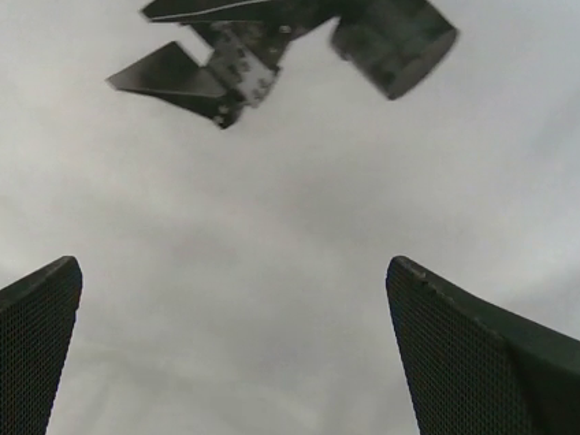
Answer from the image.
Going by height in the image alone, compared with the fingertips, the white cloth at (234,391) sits lower.
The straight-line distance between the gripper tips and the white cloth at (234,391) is 4 in.
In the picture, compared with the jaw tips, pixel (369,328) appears lower.
